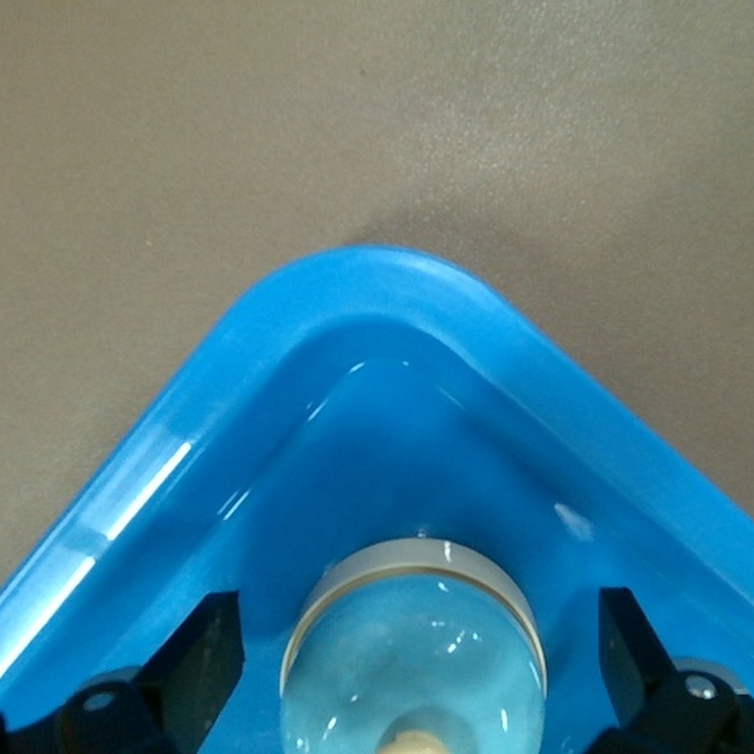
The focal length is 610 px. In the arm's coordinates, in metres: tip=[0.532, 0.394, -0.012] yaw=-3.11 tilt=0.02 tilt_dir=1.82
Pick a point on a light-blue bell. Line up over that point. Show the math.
Light-blue bell: pixel (410, 660)
Going straight down, the gripper lands at: (420, 600)
Gap right in the image ~ 0.000 m
Gap up in the image ~ 0.008 m (measured in the arm's xy plane; from this camera angle, the point appears below the landing spot)
Image right, in the arm's axes = (cos(yaw), sin(yaw)) = (cos(-3.11), sin(-3.11)) = (-1.000, -0.032)
Image up, in the arm's axes = (-sin(yaw), cos(yaw)) = (0.032, -1.000)
Move = gap right * image right + gap up * image up = 0.000 * (-1.000, -0.032) + 0.008 * (0.032, -1.000) = (0.000, -0.008) m
Target = tip + move = (0.532, 0.394) + (0.000, -0.008) = (0.532, 0.386) m
Distance to move = sqrt(0.000**2 + (-0.008)**2) = 0.008 m
Lined up to begin with (within 0.02 m)? 0.008 < 0.02, so yes
